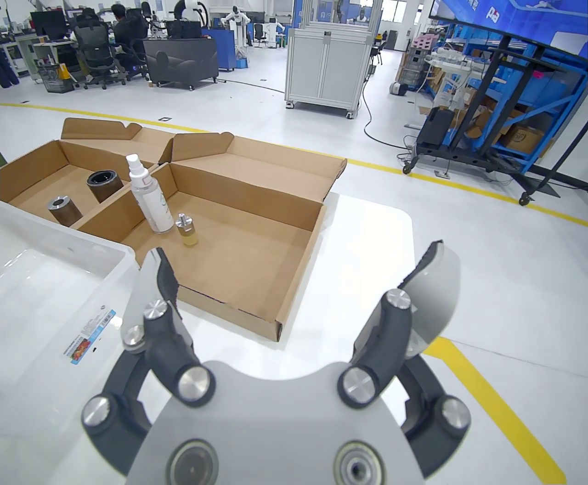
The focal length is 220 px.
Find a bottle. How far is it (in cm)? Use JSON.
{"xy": [146, 197], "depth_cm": 33.6}
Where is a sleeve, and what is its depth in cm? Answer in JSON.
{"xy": [64, 211], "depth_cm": 36.0}
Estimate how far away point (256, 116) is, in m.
2.576
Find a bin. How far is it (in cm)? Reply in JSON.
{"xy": [69, 257], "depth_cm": 32.4}
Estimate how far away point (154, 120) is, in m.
2.379
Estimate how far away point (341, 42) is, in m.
2.132
